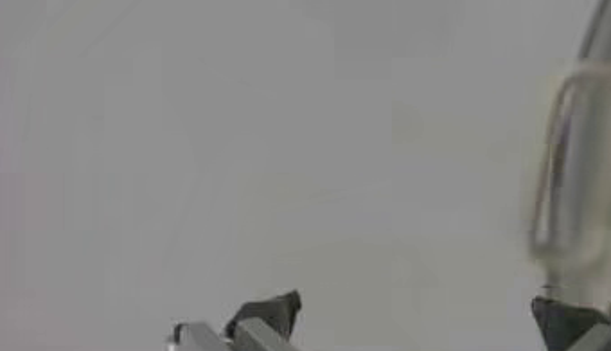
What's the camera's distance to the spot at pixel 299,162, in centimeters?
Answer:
55.5 centimeters
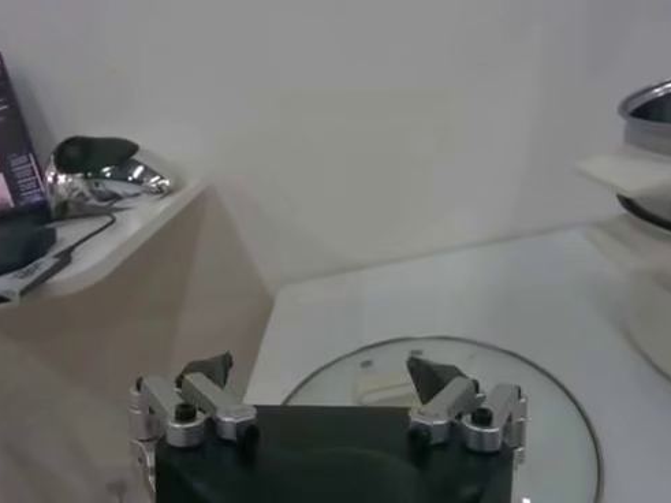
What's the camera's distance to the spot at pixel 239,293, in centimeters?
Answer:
76.4 centimeters
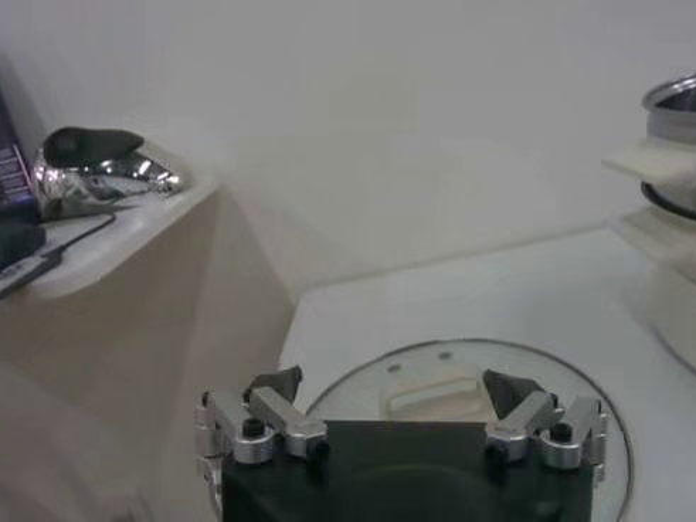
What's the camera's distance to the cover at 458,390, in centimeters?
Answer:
36.6 centimeters
